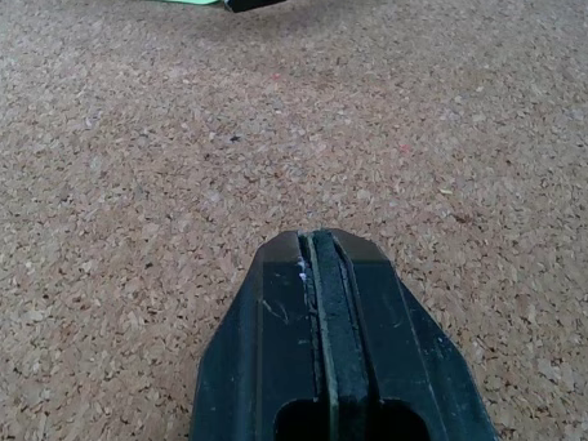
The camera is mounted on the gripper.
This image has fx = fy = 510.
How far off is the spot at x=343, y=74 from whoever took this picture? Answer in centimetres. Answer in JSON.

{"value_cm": 15.2}

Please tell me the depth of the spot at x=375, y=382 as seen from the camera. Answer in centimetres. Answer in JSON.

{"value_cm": 6.1}

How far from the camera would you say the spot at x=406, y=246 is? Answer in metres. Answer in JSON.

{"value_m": 0.114}

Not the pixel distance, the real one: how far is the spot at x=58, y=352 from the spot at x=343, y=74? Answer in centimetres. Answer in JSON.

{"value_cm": 10.8}

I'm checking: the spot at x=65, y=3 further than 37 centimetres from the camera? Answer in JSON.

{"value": false}

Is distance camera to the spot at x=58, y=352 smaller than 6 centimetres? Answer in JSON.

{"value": false}

